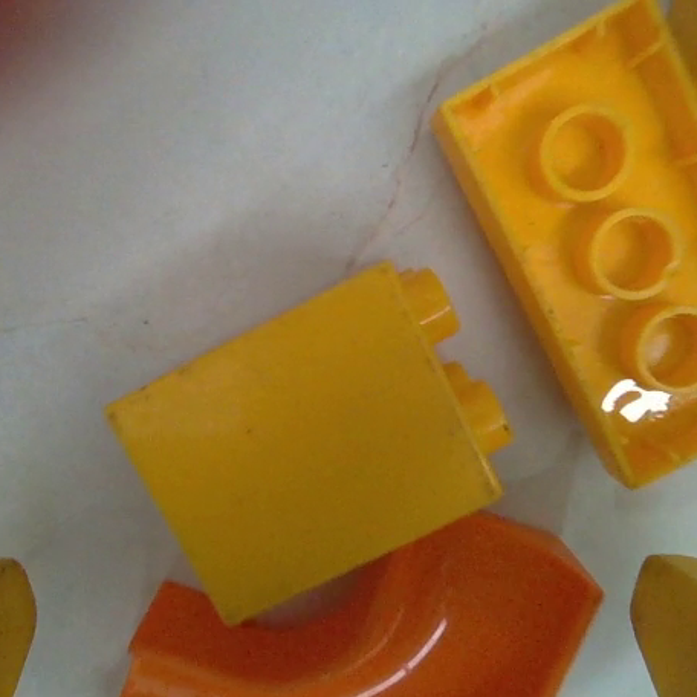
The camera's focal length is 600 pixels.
which way from the gripper is the orange curved brick seen at (x=444, y=650) in the image, left or right? right
With respect to the yellow square brick seen at (x=298, y=437), does the long yellow brick seen at (x=627, y=298) appear down or up in the frame? up
What displacement of the yellow square brick seen at (x=298, y=437), in camera-frame left/right, up/down and forward/back, would make it coincide with the orange curved brick seen at (x=444, y=650)? right: 2.3 cm, down: 3.8 cm, forward: 2.7 cm
